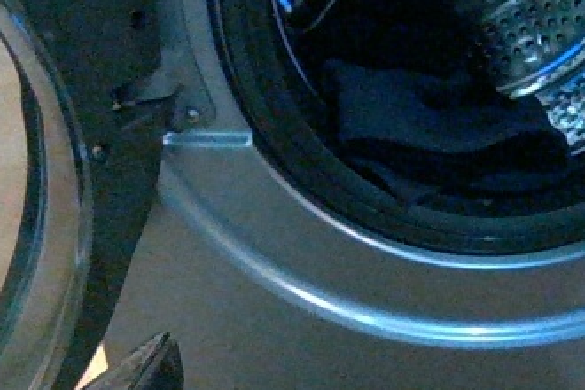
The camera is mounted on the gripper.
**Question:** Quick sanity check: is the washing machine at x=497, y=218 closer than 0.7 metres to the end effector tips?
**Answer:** yep

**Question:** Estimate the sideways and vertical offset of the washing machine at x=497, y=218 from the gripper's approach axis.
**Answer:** 0.068 metres right; 0.198 metres down

